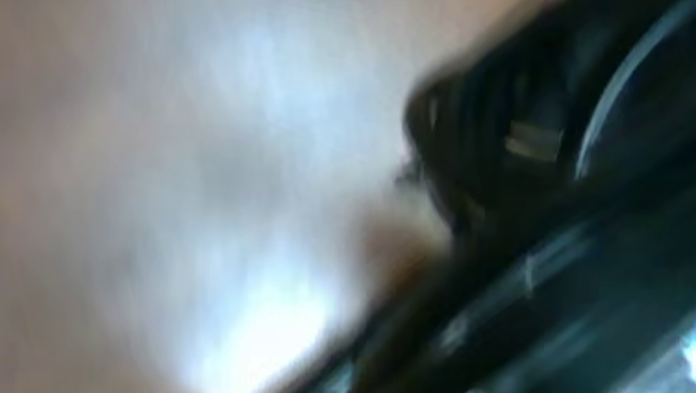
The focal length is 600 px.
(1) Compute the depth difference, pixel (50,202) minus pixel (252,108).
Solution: Around -2.4 inches
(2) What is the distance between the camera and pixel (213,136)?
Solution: Around 11.7 inches
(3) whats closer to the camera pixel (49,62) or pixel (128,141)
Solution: Pixel (49,62)
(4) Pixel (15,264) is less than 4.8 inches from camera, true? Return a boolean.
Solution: False
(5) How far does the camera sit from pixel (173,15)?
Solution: Around 10.1 inches
